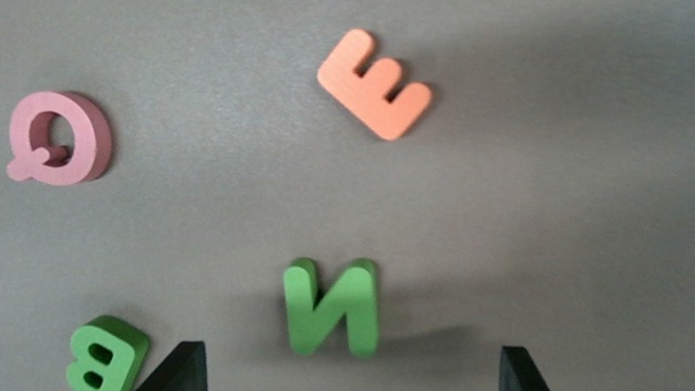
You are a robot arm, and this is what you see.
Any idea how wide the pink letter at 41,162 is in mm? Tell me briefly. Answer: Roughly 35 mm.
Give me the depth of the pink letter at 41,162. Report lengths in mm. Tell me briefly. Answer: The depth is 168 mm.
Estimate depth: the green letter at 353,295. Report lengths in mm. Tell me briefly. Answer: Around 161 mm.
